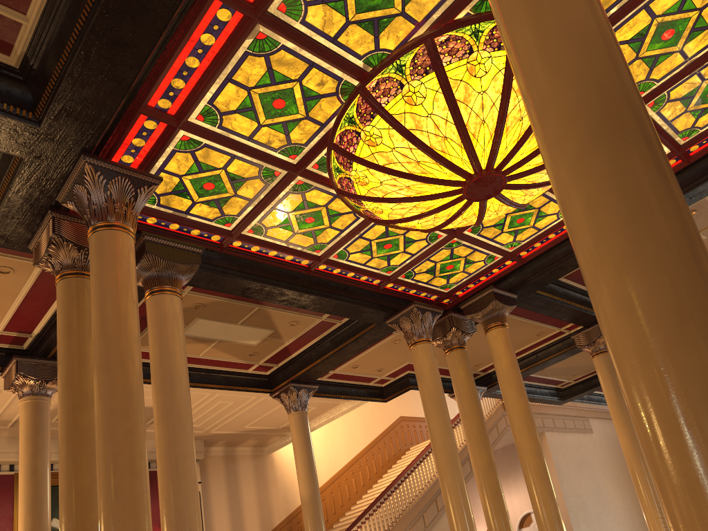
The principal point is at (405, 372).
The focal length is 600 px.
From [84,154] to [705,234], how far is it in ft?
28.6

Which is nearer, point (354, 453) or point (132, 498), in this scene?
point (132, 498)

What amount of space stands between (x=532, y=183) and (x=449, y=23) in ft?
6.47

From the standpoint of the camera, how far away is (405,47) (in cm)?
485

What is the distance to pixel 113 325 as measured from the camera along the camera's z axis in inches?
185

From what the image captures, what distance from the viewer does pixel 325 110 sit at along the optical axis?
541 cm

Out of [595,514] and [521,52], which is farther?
[595,514]

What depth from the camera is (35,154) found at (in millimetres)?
4813

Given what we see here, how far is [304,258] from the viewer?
7.52 metres

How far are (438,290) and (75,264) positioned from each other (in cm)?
517

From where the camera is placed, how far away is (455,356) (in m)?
9.44

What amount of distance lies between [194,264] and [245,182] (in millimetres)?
1018

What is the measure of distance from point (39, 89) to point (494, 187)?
3.93 meters

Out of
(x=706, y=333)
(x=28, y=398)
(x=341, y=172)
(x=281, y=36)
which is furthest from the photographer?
(x=28, y=398)

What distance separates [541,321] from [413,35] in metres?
7.35

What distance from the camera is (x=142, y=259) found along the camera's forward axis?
6030mm

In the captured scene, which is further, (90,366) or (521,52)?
(90,366)

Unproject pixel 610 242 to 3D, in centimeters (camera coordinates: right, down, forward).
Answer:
(60, -38, 174)

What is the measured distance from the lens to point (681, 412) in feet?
5.10

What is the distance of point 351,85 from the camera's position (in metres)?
5.20

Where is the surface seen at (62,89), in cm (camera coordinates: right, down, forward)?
(-246, -203, 432)

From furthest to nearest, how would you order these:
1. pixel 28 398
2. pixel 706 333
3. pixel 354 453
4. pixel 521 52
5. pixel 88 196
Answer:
1. pixel 354 453
2. pixel 28 398
3. pixel 88 196
4. pixel 521 52
5. pixel 706 333

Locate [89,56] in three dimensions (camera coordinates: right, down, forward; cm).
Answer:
(-217, -217, 412)
